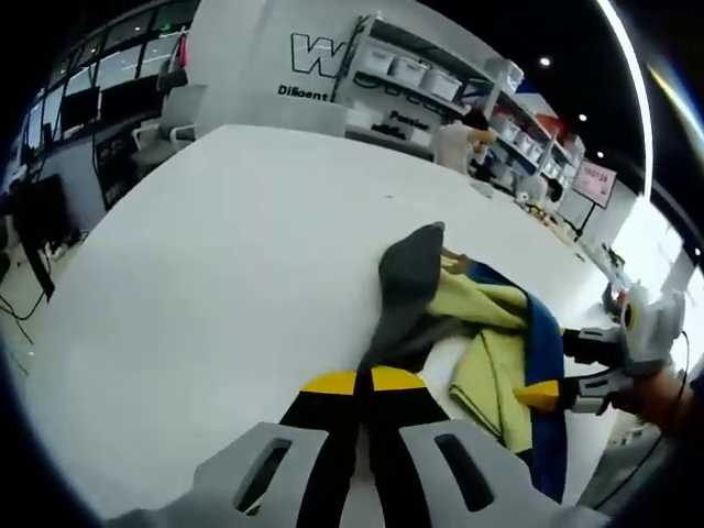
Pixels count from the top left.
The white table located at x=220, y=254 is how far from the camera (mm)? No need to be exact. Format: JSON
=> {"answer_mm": 205}
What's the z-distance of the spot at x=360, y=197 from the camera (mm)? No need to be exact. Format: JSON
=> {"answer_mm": 402}
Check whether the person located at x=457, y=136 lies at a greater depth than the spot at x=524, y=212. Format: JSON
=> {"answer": true}
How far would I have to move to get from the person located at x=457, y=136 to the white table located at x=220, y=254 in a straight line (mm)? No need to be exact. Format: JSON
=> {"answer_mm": 1745}
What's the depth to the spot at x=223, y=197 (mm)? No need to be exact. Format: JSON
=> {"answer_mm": 286}
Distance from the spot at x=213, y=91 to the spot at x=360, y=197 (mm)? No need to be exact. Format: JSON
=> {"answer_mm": 2235}
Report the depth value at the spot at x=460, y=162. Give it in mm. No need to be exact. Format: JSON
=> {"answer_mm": 1515}
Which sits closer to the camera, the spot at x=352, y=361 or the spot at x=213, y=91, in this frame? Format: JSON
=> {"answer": "spot at x=352, y=361"}
